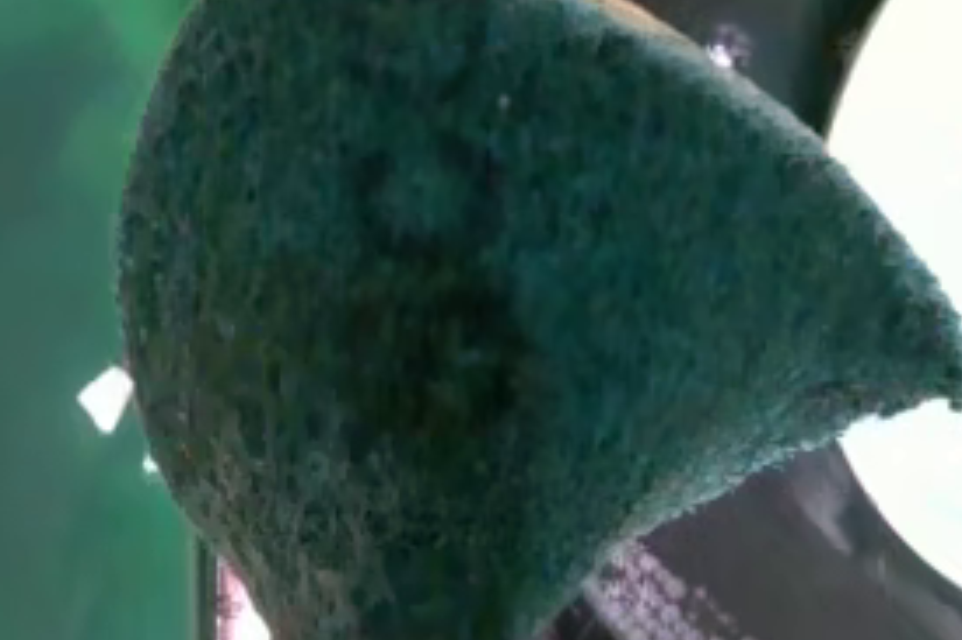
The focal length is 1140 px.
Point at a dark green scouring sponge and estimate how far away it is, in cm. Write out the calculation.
Pixel: (519, 281)
Edges: (196, 522), (714, 68)
Apparent size = sqrt((714 - 196)^2 + (522 - 68)^2) = 689 px
True size: about 4.9 cm
Depth = focal length * true size / apparent size = 1140 * 4.9 / 689 = 8.1 cm
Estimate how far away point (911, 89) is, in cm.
22.2
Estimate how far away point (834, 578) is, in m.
0.254
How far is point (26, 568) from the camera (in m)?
0.243
